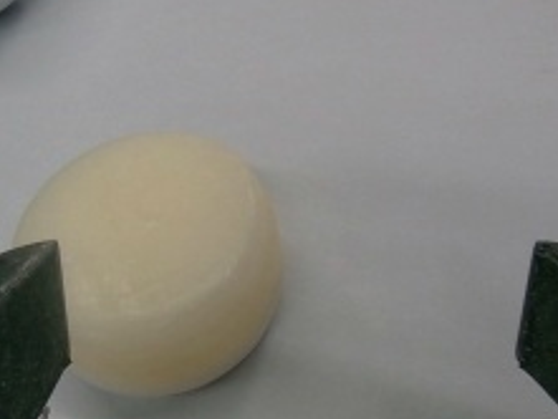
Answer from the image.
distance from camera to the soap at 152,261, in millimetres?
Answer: 119mm
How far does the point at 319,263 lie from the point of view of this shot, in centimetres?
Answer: 16cm
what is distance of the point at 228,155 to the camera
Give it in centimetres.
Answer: 14cm
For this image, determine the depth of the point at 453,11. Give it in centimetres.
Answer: 21cm
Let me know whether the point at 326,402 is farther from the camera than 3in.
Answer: yes
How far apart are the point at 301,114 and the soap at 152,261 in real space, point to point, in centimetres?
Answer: 9cm
